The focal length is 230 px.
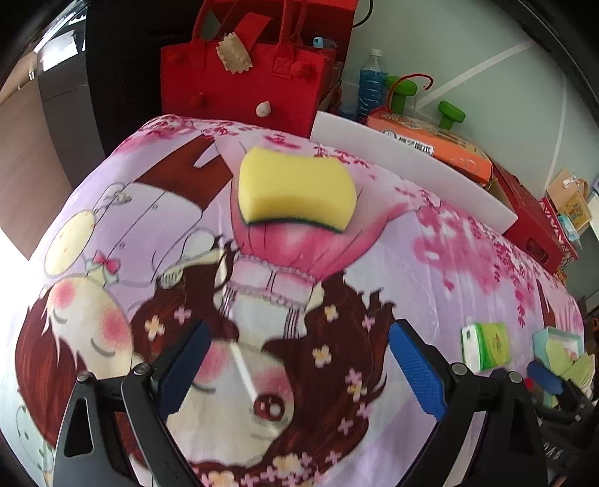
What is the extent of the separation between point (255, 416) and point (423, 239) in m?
0.223

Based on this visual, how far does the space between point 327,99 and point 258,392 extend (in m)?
0.437

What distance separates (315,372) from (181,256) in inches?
4.69

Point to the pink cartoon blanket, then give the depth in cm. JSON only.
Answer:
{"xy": [441, 269], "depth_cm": 20.2}

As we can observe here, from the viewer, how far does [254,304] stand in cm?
14.7

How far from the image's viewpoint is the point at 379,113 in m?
0.367

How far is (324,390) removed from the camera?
0.409 feet

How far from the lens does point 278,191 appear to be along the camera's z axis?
0.165 meters

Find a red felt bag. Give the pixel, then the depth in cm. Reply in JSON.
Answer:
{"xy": [243, 75], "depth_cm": 25.7}

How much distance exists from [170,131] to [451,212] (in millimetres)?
388

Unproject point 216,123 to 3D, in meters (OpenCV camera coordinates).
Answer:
(-0.113, -0.186, 0.265)

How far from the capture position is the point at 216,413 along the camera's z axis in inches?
4.09

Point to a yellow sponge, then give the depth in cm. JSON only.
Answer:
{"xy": [296, 188], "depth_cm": 17.1}

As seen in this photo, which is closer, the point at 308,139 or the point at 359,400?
the point at 359,400

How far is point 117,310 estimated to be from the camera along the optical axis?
0.112 meters

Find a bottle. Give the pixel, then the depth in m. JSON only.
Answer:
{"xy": [372, 84], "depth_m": 0.392}

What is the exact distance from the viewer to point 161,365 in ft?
0.223

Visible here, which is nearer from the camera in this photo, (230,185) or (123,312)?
(123,312)

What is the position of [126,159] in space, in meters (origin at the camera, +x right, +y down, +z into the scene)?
(-0.180, -0.103, 0.174)

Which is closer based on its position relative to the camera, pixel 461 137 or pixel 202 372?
pixel 202 372

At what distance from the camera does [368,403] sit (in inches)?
4.85
